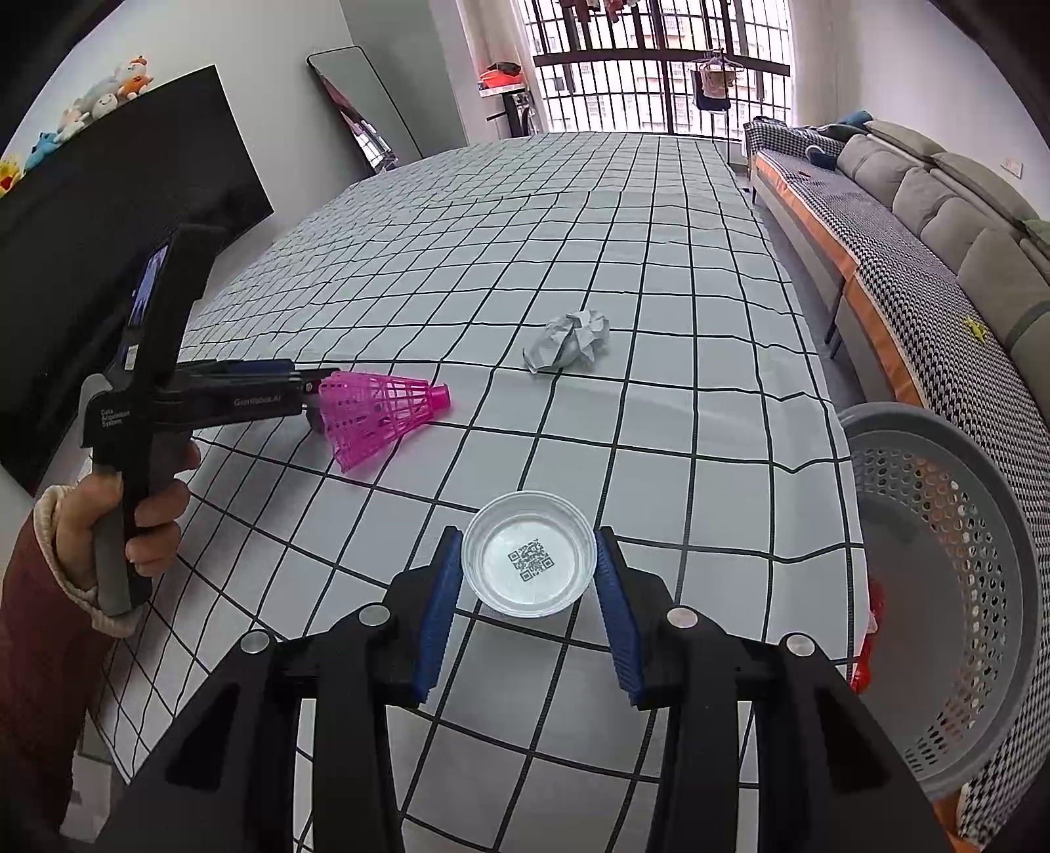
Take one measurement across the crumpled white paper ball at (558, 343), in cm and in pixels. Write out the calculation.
Actual size ≈ 5.1 cm
Endpoints: (523, 350), (609, 335)
Size in the image = sqrt((609 - 523)^2 + (350 - 335)^2) = 87 px
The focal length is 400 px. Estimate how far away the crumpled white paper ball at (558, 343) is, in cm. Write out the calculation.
Distance = focal length * actual size / size in the image = 400 * 5.1 / 87 = 23.4 cm
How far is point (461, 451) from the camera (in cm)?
20.9
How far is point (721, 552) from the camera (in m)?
0.15
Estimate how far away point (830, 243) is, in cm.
93.1
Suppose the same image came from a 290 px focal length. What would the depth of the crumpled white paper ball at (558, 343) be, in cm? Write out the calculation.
Distance = focal length * actual size / size in the image = 290 * 5.1 / 87 = 17.0 cm
